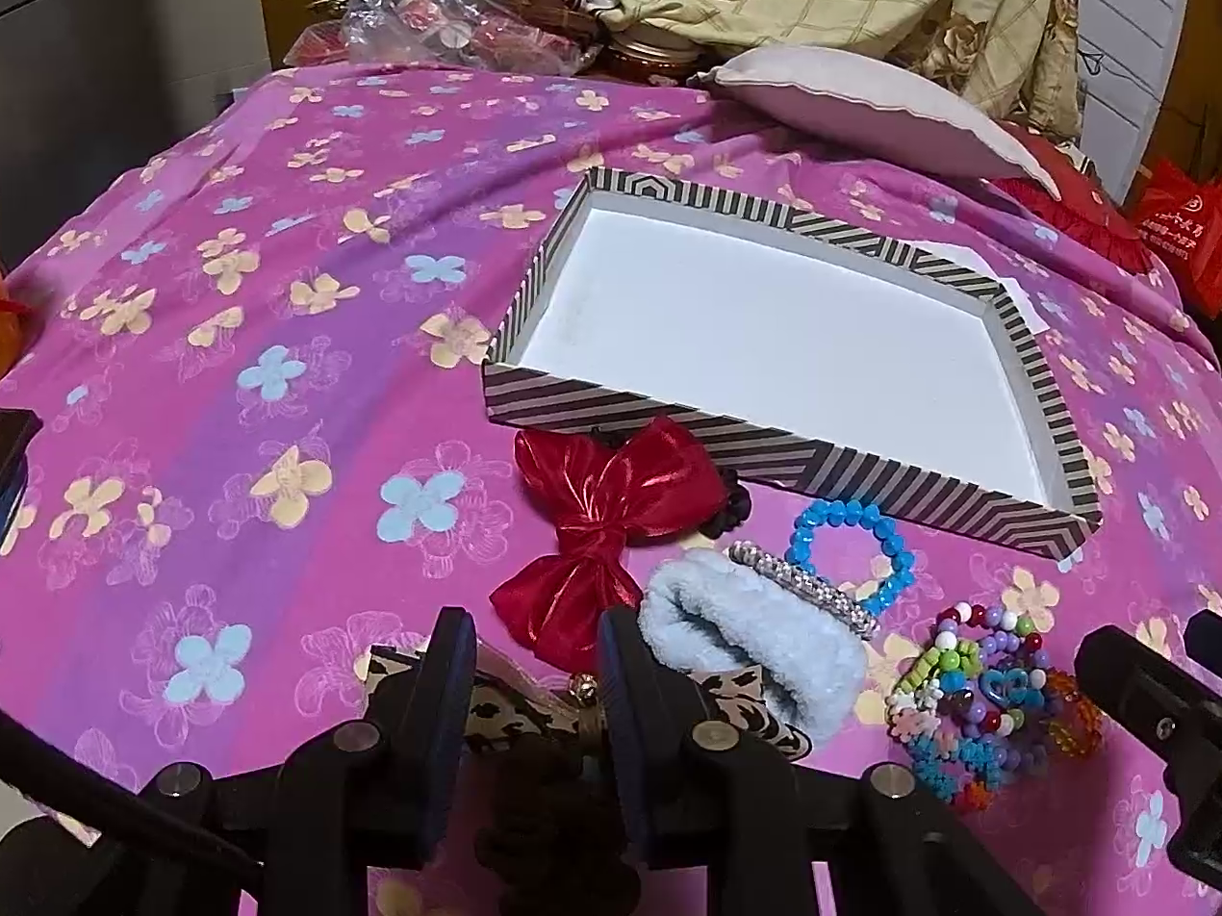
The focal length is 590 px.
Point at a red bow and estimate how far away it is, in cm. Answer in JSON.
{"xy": [607, 521], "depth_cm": 22.2}
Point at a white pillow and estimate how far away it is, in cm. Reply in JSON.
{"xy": [867, 97], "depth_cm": 43.2}
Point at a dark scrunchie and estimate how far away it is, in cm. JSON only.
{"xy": [549, 848], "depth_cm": 14.2}
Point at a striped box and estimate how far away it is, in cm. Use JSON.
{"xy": [790, 448], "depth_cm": 23.1}
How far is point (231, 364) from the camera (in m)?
0.298
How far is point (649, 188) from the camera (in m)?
0.380
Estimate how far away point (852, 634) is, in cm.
17.4
